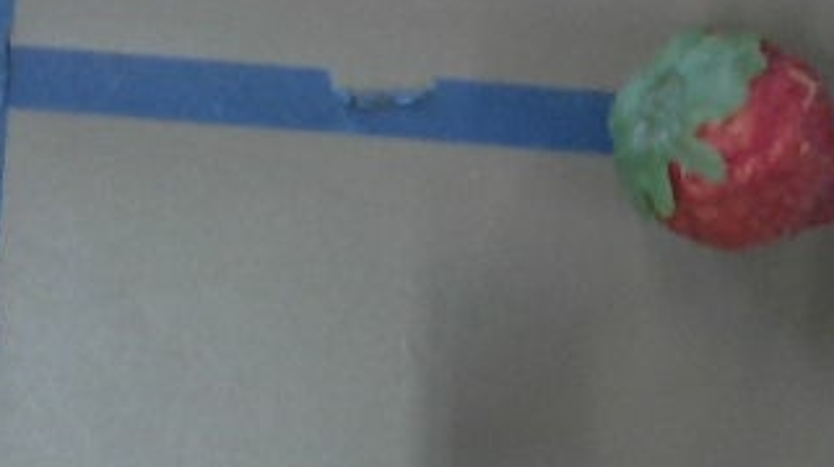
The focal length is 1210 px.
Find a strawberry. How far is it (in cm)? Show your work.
Location: (723, 128)
Edges: (705, 31), (748, 245)
Size in the image = sqrt((748 - 705)**2 + (245 - 31)**2) = 218 px
Actual size ~ 3.0 cm
Distance from the camera = focal length * actual size / size in the image = 1210 * 3.0 / 218 = 16.7 cm
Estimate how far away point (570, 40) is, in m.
0.19
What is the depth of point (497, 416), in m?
0.19
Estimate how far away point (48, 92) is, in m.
0.19
